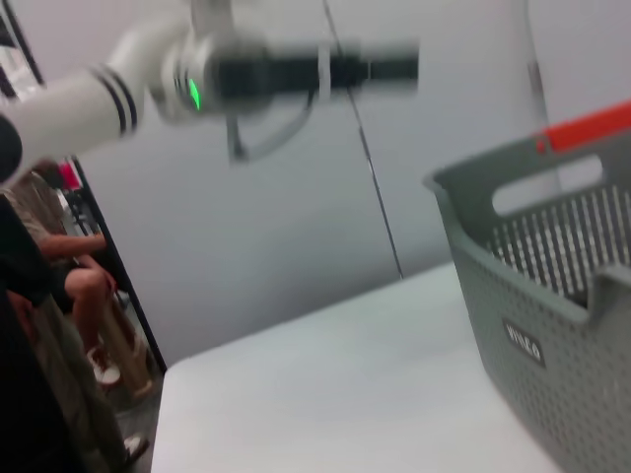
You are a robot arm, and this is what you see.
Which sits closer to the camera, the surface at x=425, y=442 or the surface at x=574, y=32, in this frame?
The surface at x=425, y=442.
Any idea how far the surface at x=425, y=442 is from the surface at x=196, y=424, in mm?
~257 mm.
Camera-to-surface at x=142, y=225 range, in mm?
~887 mm.
